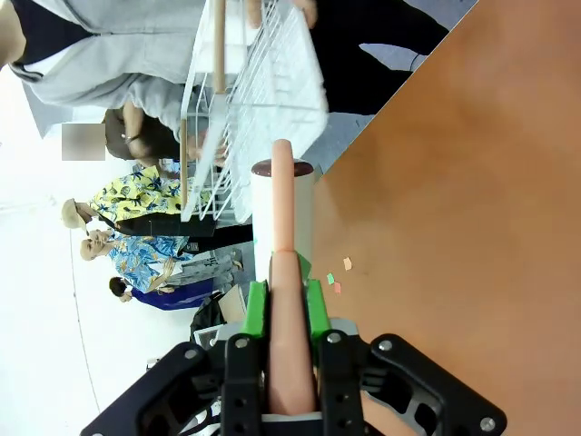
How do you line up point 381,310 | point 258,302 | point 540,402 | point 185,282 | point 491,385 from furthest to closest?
point 185,282, point 381,310, point 491,385, point 540,402, point 258,302

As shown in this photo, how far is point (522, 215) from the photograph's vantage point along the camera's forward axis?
31.3 cm

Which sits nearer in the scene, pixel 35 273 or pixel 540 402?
pixel 540 402

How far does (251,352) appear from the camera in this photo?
10.6cm

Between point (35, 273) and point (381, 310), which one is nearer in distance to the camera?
point (381, 310)

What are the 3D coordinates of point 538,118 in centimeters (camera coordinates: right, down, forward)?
(27.2, -11.6, 27.3)

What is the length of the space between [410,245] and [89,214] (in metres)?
1.881

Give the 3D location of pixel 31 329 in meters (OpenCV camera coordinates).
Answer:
(-4.414, 1.788, 4.106)

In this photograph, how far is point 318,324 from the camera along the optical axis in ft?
0.404

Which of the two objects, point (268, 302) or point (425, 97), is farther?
point (425, 97)

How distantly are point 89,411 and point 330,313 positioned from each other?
5690 mm

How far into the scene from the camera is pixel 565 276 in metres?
0.266

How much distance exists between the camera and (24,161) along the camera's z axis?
368.4 cm

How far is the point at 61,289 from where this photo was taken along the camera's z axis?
4.551 m

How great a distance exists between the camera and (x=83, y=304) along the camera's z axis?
465.8cm

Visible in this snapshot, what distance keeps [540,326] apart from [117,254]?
242.2cm

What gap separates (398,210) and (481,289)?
18.4cm

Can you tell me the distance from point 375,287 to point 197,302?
190.01 inches

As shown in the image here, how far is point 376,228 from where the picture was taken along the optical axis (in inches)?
21.75

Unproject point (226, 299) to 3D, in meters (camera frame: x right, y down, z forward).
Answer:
(-0.474, 0.552, 2.335)

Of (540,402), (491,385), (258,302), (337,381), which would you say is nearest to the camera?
(337,381)

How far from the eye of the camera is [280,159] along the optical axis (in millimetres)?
172

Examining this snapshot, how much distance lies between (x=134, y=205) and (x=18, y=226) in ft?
15.783
